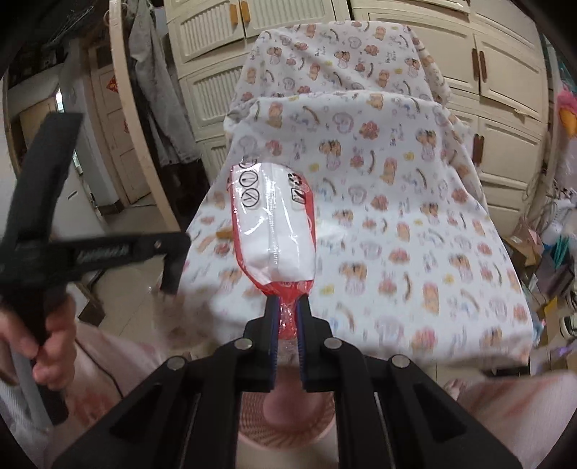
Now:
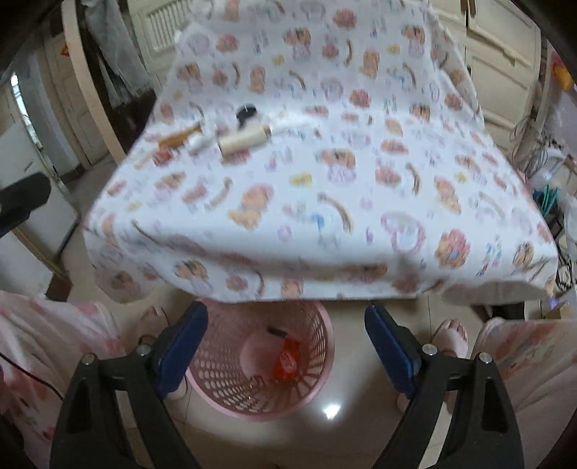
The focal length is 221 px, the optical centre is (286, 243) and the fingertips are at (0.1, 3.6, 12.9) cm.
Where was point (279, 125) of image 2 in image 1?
[314, 232]
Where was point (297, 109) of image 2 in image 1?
[328, 215]
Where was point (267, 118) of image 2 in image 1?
[305, 226]
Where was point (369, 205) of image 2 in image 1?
[369, 312]
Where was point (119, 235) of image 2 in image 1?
[190, 309]
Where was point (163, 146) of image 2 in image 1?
[220, 236]
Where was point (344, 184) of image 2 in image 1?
[355, 295]
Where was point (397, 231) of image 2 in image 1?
[384, 331]
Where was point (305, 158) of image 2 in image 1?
[331, 270]
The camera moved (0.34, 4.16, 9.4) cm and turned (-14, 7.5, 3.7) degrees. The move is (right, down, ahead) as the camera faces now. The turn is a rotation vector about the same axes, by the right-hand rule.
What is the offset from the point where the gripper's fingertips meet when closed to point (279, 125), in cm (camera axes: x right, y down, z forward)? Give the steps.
Same point in image 1: (314, 232)
Lens distortion: too large to triangulate
Depth by eye ~ 24.6 cm
Right of the camera ~ -0.9 cm
Down from the camera ~ -14.6 cm
Offset = (right, down, depth) - fingertips = (-0.9, -14.6, 24.6) - (0.1, 3.6, 12.9) = (-1.0, -18.2, 11.7) cm
Would the fingertips close on that exact spot? no
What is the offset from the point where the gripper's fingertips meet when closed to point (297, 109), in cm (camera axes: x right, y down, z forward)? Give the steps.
Same point in image 1: (328, 215)
Lens distortion: too large to triangulate
Depth by eye ~ 27.4 cm
Right of the camera ~ 1.5 cm
Down from the camera ~ -19.1 cm
Offset = (right, down, depth) - fingertips = (1.5, -19.1, 27.4) - (0.1, 3.6, 12.9) = (1.4, -22.7, 14.5) cm
Would the fingertips close on that exact spot? no
